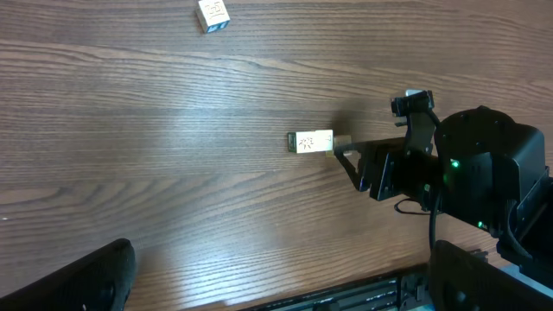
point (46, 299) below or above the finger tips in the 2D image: below
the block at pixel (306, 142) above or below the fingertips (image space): above
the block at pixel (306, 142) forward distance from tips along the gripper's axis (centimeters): 29.7
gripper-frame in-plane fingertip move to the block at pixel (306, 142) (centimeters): 4.1 right; 8.6 down
